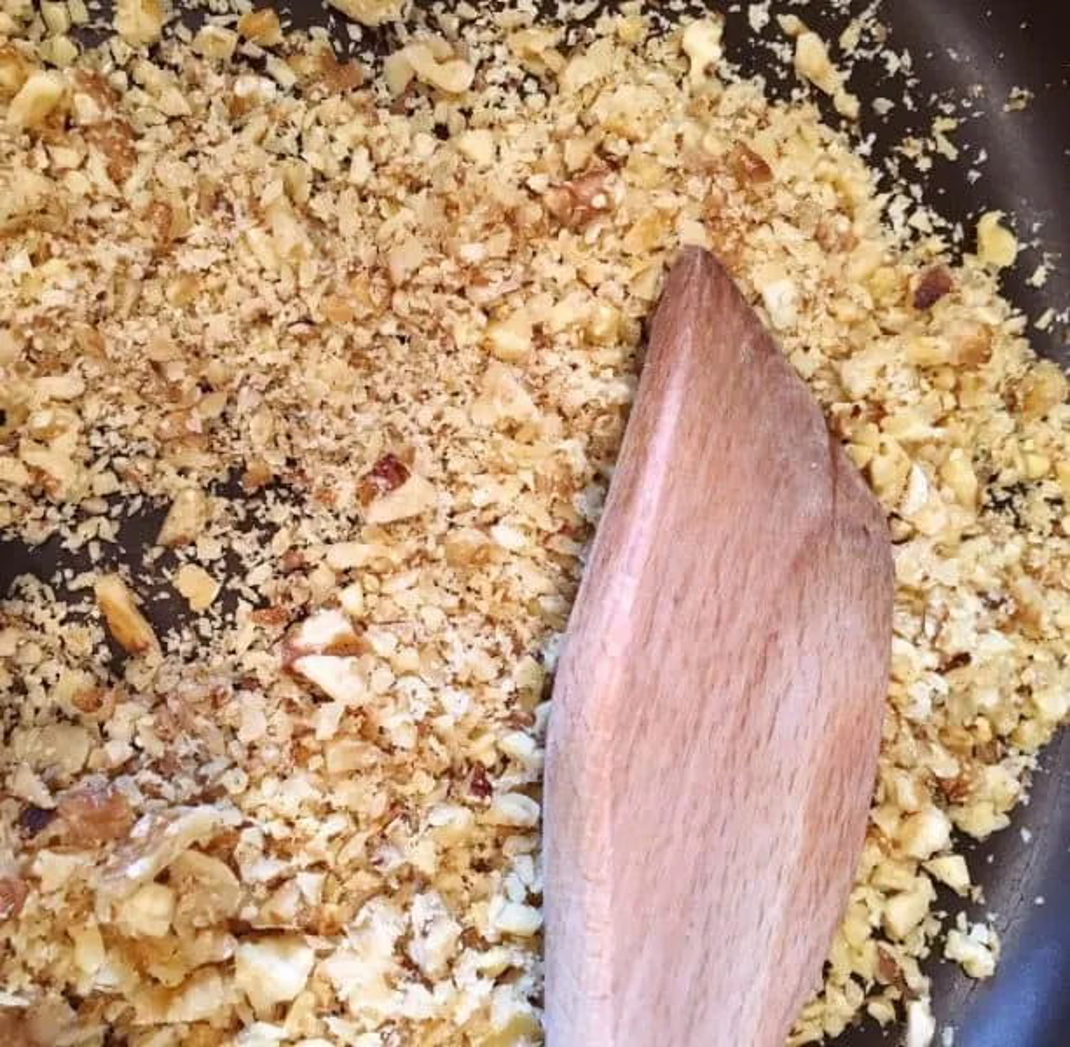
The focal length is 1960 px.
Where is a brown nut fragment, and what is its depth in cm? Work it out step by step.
Location: (95, 815)
Opposite edges: (60, 819), (131, 810)
Span in pixels = √((131 − 60)² + (819 − 810)²) = 72 px
Real span ≈ 1.2 cm
Distance from the camera = focal length × real span / span in pixels = 1960 × 1.2 / 72 = 32.7 cm
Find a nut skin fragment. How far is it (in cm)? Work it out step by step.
Location: (124, 615)
Opposite edges: (100, 578), (145, 651)
Span in pixels = √((145 − 100)² + (651 − 578)²) = 86 px
Real span ≈ 1.5 cm
Distance from the camera = focal length × real span / span in pixels = 1960 × 1.5 / 86 = 34.2 cm
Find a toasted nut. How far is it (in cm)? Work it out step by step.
Location: (273, 969)
Opposite edges: (241, 990), (309, 946)
Span in pixels = √((309 − 241)² + (990 − 946)²) = 81 px
Real span ≈ 1.3 cm
Distance from the camera = focal length × real span / span in pixels = 1960 × 1.3 / 81 = 31.5 cm
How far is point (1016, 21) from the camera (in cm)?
36.7
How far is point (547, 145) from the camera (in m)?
0.346
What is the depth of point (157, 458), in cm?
33.8
